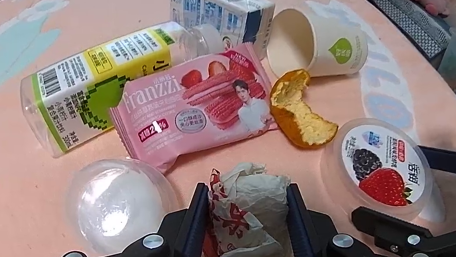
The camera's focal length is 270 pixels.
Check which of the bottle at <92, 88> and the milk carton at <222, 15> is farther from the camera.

milk carton

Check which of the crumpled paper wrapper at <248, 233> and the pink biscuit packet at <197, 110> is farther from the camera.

pink biscuit packet

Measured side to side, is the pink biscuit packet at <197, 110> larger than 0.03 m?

Yes.

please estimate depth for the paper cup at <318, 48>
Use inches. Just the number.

8.1

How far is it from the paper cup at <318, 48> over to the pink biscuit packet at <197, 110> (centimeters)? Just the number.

10.8

